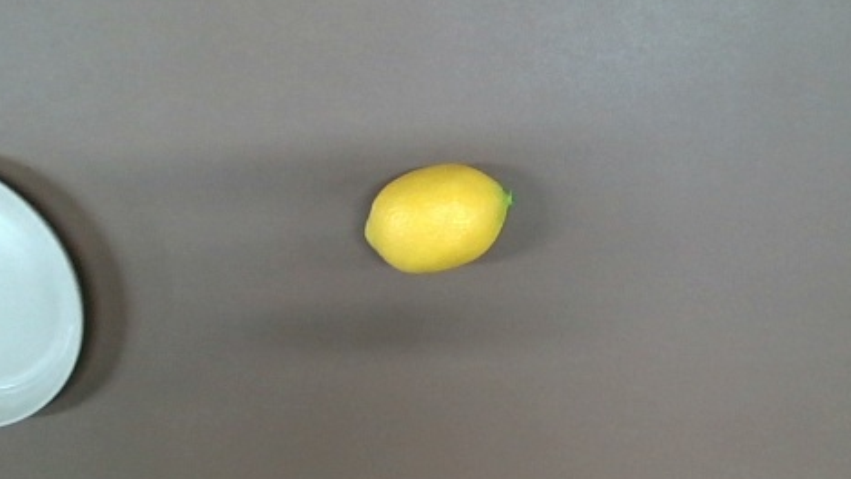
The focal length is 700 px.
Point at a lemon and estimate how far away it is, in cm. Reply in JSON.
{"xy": [436, 218], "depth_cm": 41.0}
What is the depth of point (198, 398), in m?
0.52
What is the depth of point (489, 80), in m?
0.44
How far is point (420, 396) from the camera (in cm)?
50.8
